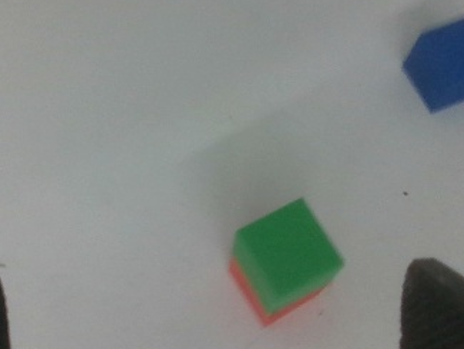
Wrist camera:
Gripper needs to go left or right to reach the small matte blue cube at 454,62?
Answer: right
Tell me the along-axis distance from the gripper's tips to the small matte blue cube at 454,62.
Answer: about 15.5 inches
